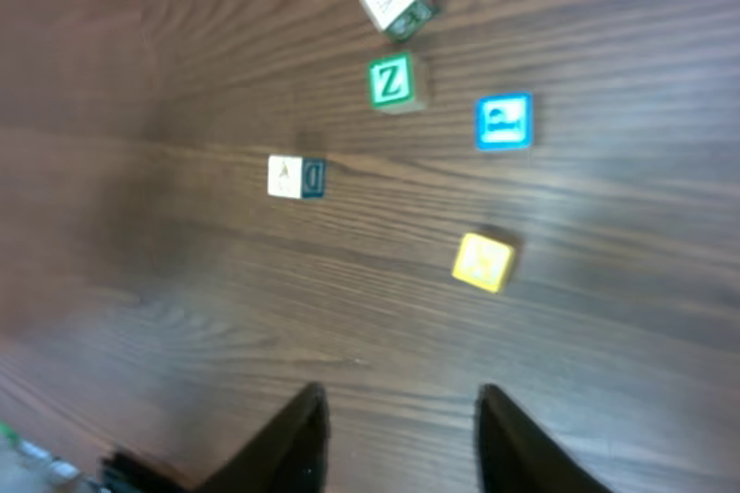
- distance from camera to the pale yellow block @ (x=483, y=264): 10.6 inches
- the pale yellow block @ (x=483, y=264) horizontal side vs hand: Right
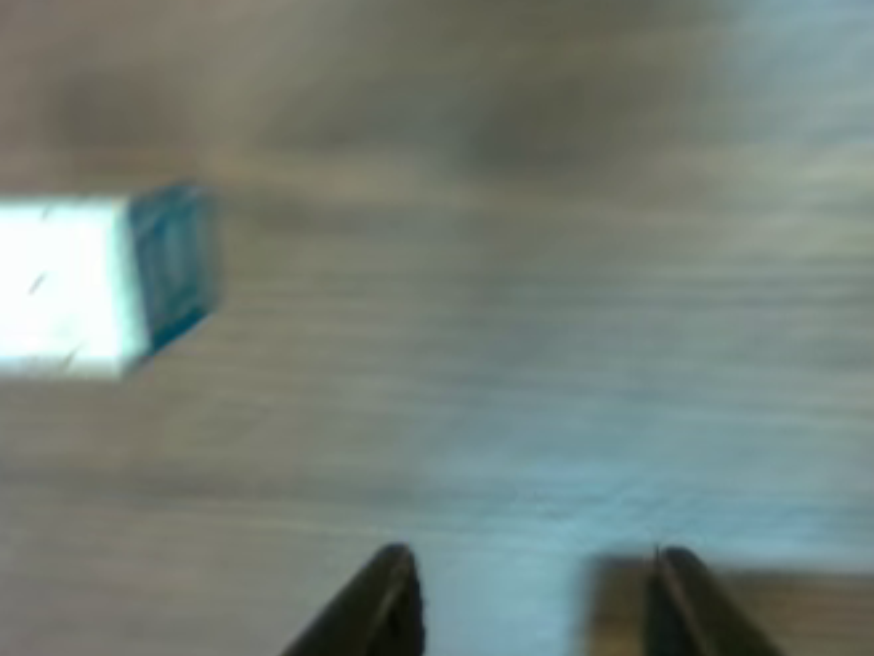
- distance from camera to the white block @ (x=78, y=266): 6.0 inches
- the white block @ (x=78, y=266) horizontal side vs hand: Left
